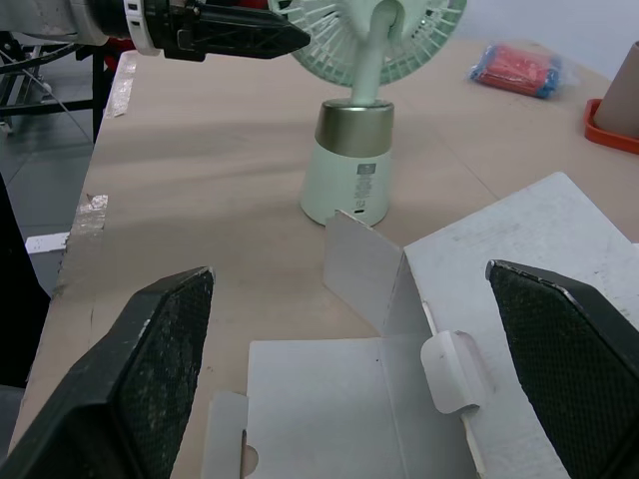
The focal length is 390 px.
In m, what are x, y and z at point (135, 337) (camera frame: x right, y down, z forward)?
(-0.030, 0.016, 0.063)

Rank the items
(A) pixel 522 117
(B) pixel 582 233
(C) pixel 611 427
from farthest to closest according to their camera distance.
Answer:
(A) pixel 522 117 > (B) pixel 582 233 > (C) pixel 611 427

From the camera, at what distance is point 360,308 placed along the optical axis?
0.866 feet

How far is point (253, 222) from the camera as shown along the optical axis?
0.33 metres

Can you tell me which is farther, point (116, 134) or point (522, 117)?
point (522, 117)

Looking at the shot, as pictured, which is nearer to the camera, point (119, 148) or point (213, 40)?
point (213, 40)

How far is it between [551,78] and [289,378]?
590mm

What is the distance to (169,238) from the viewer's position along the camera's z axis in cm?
31.2

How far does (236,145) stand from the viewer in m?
0.42

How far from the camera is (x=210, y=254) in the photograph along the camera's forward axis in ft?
0.99

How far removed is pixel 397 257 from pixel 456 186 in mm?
214

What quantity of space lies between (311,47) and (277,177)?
14.0 cm

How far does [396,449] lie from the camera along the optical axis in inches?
8.02

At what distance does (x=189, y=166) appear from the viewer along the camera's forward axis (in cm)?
38.7

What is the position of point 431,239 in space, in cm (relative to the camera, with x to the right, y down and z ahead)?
(5.5, 0.0, 18.9)

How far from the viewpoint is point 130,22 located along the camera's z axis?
0.24 metres

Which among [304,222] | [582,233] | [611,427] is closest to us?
[611,427]

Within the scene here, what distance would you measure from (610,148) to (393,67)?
1.202 feet

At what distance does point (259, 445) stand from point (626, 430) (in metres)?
0.18

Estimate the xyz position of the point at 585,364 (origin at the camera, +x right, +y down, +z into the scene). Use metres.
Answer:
(0.046, 0.022, 0.066)

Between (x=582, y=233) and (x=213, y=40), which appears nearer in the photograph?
(x=582, y=233)

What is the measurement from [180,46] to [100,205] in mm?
165

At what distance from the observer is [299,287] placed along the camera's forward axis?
0.924 feet
